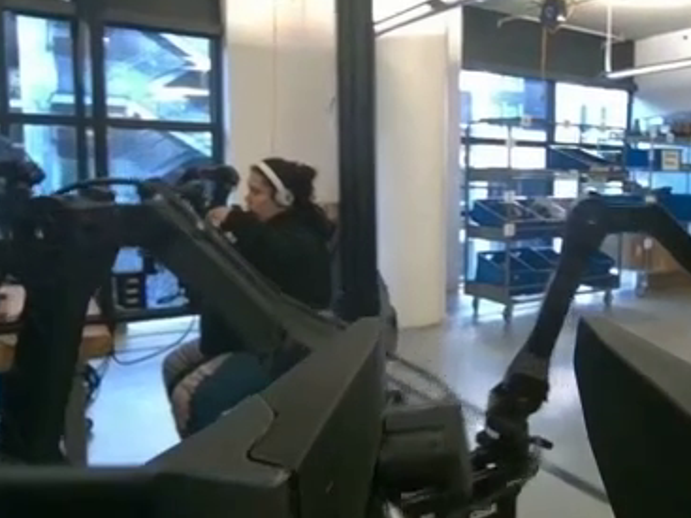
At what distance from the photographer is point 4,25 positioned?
13.781ft

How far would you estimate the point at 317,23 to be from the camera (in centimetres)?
485.4

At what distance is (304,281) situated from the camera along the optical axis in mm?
2333

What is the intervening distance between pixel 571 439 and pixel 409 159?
8.531 ft

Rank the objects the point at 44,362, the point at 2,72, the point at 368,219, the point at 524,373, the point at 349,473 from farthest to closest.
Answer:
the point at 2,72
the point at 524,373
the point at 368,219
the point at 44,362
the point at 349,473

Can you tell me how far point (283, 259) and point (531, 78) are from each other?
12.888 feet

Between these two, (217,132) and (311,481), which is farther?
(217,132)

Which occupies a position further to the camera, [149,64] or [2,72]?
[149,64]

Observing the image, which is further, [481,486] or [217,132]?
[217,132]

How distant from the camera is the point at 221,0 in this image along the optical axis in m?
4.66

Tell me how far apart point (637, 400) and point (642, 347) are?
0.036 ft

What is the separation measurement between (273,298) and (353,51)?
1.060 feet

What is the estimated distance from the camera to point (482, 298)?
201.97 inches

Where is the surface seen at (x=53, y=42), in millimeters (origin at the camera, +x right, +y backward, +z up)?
(-1921, -4316, 1449)

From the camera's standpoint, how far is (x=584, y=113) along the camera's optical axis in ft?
17.86

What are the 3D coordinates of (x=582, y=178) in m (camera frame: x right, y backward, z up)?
(2.210, -5.419, 0.754)

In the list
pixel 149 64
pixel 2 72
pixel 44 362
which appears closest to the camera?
pixel 44 362

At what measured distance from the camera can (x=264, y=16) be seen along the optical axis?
4.73 metres

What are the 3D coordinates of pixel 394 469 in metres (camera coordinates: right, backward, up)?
(0.038, -0.461, -0.158)

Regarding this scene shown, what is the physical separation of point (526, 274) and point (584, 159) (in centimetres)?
133.9

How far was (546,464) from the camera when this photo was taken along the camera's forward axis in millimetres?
2693

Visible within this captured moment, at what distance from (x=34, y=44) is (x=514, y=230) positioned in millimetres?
3681

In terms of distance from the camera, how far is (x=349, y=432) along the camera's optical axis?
76 millimetres
